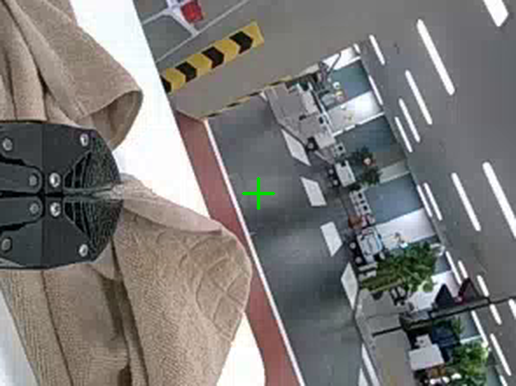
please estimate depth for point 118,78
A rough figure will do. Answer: 0.3 meters.
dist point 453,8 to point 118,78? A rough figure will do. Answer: 5.3 meters.
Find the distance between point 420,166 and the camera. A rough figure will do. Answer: 10.1 meters.
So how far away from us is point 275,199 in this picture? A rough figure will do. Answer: 4.5 meters.
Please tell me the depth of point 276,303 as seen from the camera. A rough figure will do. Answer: 3.1 meters.
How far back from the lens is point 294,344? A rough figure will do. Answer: 3.2 meters.
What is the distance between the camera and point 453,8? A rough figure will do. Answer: 4.5 meters.
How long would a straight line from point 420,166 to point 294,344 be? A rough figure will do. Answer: 8.3 meters.
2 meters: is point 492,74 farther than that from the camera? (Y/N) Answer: Y.
